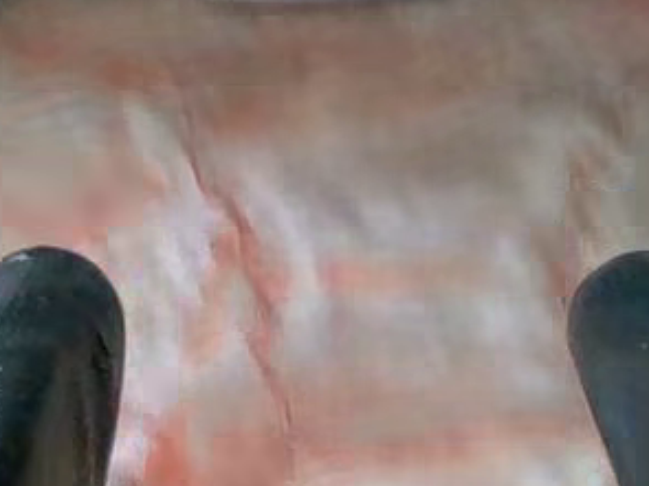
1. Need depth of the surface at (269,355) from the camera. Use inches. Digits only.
16.8
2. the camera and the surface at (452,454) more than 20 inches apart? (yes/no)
no
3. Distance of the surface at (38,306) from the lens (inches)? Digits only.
3.4
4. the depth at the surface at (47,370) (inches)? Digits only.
2.9
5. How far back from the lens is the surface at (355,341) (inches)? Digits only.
17.0
